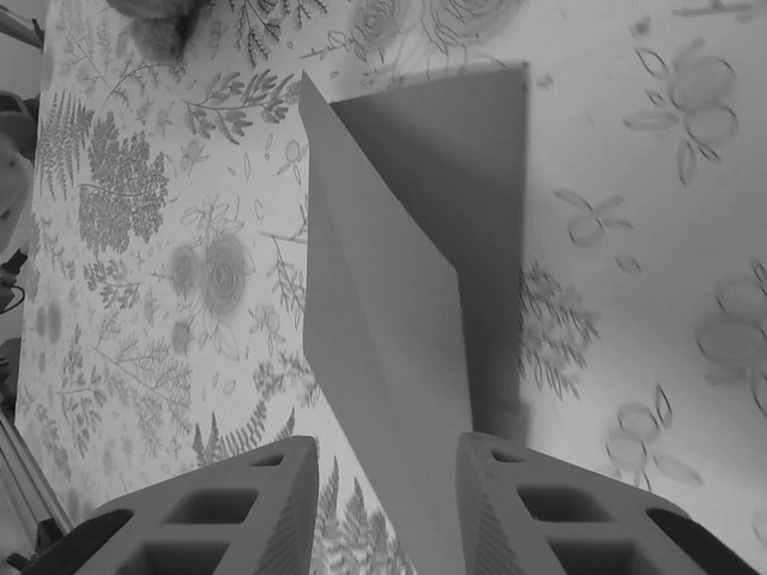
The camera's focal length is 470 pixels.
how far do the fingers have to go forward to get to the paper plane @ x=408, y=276 5.5 centimetres
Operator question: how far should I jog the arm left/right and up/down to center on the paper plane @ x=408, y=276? right 0.6 centimetres; up 1.4 centimetres
